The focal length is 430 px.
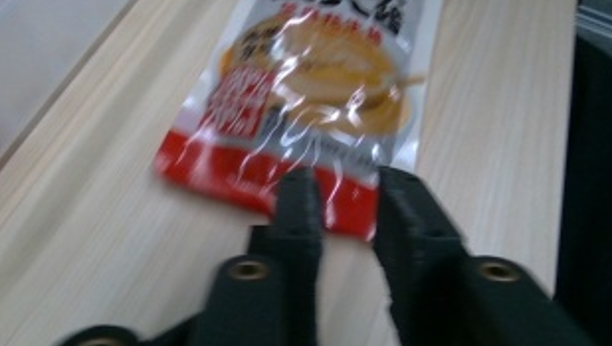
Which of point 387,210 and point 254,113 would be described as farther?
point 254,113

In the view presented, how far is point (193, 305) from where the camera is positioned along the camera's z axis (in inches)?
5.55

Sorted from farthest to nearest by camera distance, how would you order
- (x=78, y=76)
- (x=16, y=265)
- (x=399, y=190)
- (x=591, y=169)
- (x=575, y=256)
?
(x=591, y=169) → (x=575, y=256) → (x=78, y=76) → (x=16, y=265) → (x=399, y=190)

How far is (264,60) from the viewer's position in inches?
6.67

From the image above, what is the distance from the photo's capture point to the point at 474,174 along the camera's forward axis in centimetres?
17.5

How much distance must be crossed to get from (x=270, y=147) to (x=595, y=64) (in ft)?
0.902

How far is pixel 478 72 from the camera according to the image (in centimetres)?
20.1

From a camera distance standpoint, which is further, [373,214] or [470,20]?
[470,20]

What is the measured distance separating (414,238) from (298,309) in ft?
0.081

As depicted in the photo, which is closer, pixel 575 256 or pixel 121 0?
pixel 121 0

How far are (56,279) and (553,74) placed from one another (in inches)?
8.95

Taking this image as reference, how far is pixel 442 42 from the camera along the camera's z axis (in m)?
0.208

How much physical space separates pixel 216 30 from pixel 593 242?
0.235m

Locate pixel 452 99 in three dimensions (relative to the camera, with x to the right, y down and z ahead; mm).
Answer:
(66, -33, 192)

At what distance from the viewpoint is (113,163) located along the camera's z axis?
161mm

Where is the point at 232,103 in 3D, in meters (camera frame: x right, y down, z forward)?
(-0.028, -0.026, 0.163)

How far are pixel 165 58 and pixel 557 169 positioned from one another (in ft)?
0.571

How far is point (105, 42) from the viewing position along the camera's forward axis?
187mm

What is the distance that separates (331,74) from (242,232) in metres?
0.070

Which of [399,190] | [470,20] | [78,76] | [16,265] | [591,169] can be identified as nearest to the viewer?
[399,190]

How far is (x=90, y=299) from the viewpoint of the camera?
0.453 ft

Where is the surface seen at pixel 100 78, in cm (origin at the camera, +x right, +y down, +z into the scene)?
(-8.5, -3.9, 17.8)

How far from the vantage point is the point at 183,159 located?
6.18 inches
